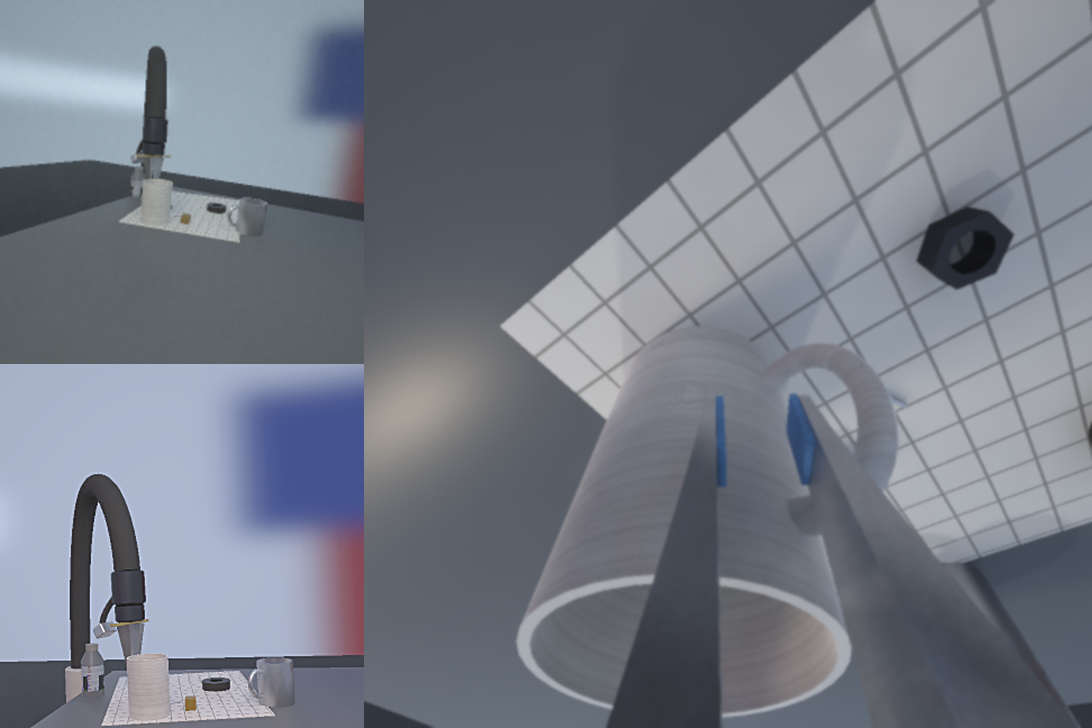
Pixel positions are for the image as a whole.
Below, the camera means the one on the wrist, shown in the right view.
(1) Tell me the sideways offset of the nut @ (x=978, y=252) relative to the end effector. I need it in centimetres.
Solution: Roughly 9.7 cm right.
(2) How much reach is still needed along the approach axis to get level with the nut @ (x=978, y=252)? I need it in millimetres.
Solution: 70 mm.
